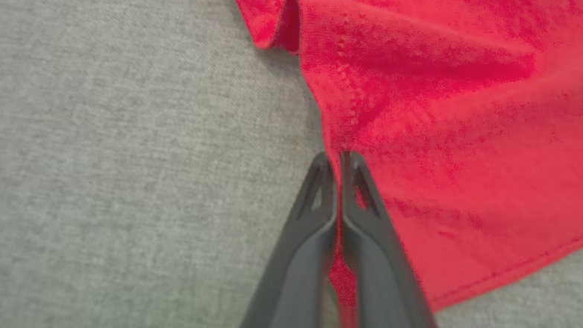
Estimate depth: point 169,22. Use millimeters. 130mm.
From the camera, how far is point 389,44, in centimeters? 11.3cm.
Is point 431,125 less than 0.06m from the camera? Nope.
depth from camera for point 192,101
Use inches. 4.6in.
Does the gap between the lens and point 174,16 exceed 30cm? Nope.
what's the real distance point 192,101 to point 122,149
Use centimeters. 2.4cm.
